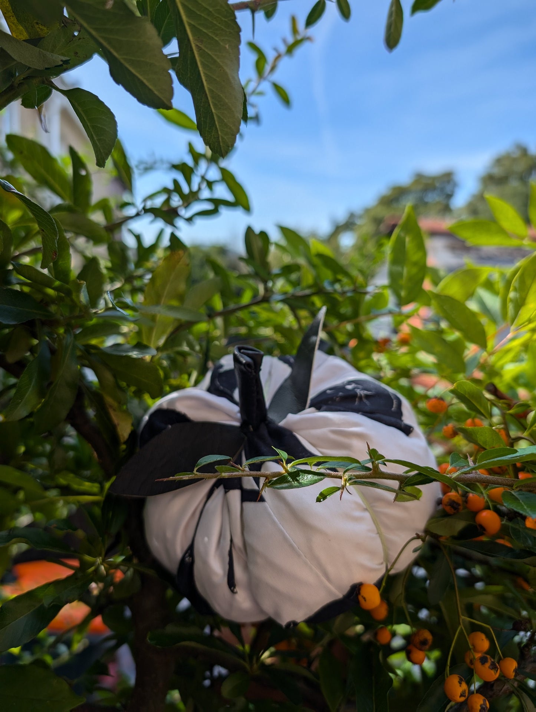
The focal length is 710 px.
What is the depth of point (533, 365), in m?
0.37
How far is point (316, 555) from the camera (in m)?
0.29
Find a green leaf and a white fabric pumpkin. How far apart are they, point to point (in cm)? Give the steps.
Green leaf: at (60, 387), depth ≈ 30.6 cm
White fabric pumpkin: at (287, 523), depth ≈ 29.7 cm
Offset across the image ≈ 11.3 cm
Depth offset = 30.6 − 29.7 = 0.9 cm
Total distance = √(offset across the image² + depth offset²) = √(11.3² + 0.9²) = 11.3 cm
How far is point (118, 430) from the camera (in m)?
0.34
